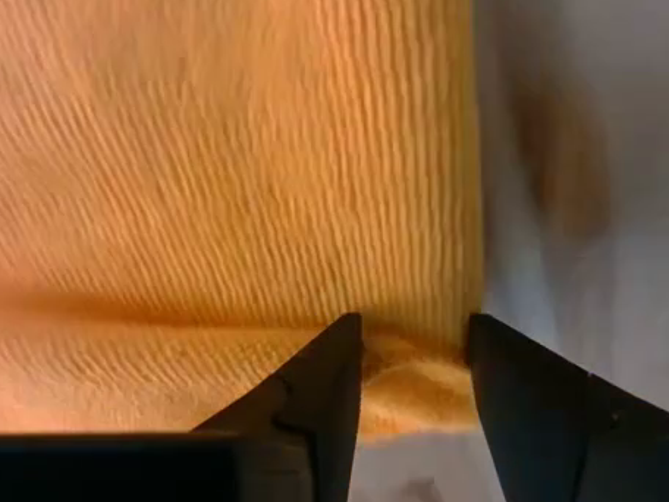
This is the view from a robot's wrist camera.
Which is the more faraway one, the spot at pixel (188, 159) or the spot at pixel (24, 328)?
the spot at pixel (24, 328)
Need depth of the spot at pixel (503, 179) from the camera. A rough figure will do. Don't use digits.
ten centimetres
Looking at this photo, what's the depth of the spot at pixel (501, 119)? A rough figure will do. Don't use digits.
ten centimetres
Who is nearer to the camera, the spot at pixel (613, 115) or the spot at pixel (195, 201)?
the spot at pixel (613, 115)
